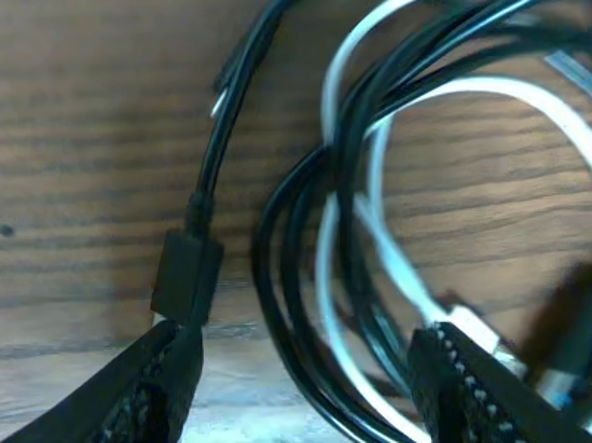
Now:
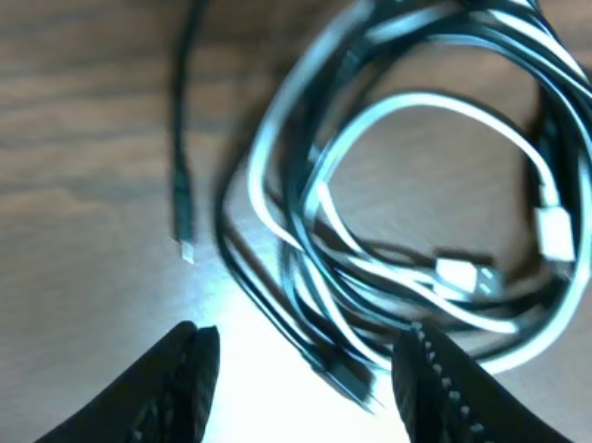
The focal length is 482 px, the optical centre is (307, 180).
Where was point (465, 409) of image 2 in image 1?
on the gripper
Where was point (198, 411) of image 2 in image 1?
on the gripper
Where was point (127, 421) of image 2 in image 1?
on the gripper
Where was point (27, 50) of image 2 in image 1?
out of view
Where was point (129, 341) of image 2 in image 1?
out of view
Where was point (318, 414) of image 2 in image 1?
out of view
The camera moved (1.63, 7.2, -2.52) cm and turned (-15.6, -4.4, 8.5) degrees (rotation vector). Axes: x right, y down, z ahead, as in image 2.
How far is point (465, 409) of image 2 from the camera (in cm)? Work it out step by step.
Match in image 1: it moves with the camera, so can't triangulate
Estimated depth ≈ 6.5 cm
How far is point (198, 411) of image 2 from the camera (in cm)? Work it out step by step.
Match in image 1: it moves with the camera, so can't triangulate
Estimated depth ≈ 9.2 cm
